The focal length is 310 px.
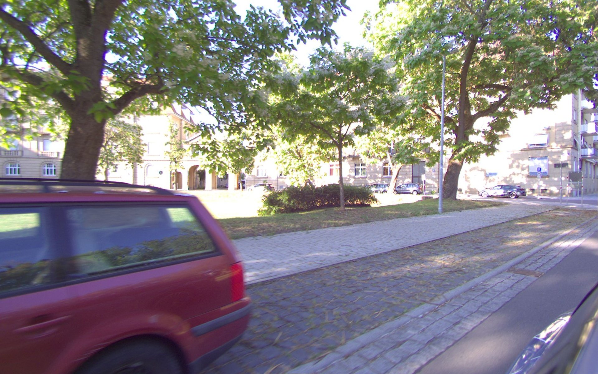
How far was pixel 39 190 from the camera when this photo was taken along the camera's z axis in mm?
1691

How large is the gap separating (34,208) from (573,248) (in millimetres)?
9871

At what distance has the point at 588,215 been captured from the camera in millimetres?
13913

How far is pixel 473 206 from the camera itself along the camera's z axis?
16667 millimetres

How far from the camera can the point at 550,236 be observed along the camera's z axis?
28.8 feet

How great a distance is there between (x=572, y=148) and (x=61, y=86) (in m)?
45.2

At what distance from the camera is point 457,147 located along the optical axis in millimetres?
18563

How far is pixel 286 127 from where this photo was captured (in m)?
12.2

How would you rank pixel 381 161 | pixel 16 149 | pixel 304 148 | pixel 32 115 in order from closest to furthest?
pixel 16 149 → pixel 32 115 → pixel 304 148 → pixel 381 161

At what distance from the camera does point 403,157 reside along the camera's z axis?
59.1 ft

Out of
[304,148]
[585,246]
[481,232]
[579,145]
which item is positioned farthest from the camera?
[579,145]

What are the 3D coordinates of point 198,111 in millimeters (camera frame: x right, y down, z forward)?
(-2845, -2065, 9160)

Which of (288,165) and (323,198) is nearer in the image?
(323,198)

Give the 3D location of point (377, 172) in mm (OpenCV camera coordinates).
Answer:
(13019, -1645, 48835)

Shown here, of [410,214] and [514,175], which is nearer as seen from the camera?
[410,214]

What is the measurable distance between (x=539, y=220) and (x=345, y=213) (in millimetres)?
7741

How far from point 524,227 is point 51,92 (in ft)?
44.5

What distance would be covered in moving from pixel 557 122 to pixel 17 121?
4655 centimetres

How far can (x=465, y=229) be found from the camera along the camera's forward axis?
952cm

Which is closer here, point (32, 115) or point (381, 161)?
point (32, 115)

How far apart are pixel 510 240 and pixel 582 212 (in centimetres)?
1120

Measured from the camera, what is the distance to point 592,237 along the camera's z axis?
28.7ft

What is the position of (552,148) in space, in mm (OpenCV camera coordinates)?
(29585, -3821, 35496)
